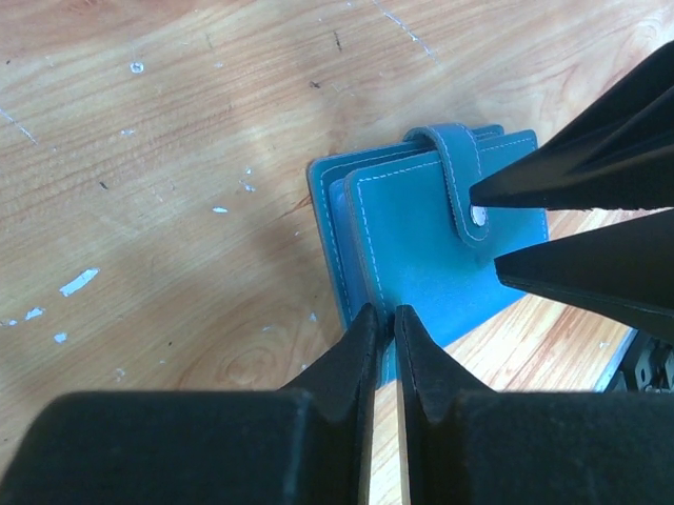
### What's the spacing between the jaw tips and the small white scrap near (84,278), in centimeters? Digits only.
8.5

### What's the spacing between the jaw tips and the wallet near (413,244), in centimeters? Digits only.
2.4

